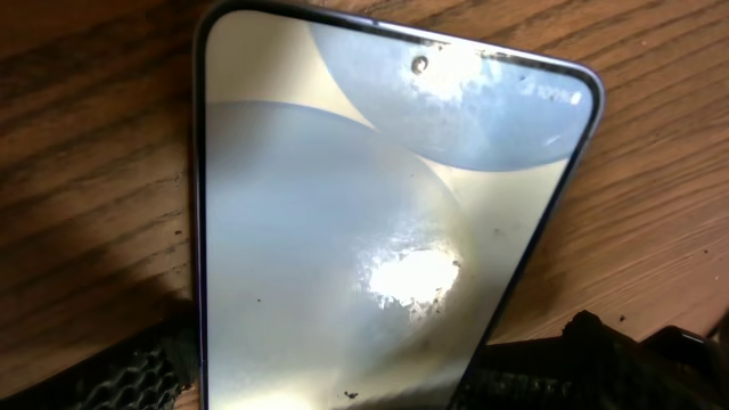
* **farthest of the spot at pixel (632, 334) and the spot at pixel (291, 305):** spot at pixel (632, 334)
* **farthest of the spot at pixel (633, 235) and the phone near (365, 382):** spot at pixel (633, 235)
* **farthest of the spot at pixel (23, 223) and the spot at pixel (590, 199):** spot at pixel (590, 199)
* **the spot at pixel (655, 368) camera depth (cm):** 6.5
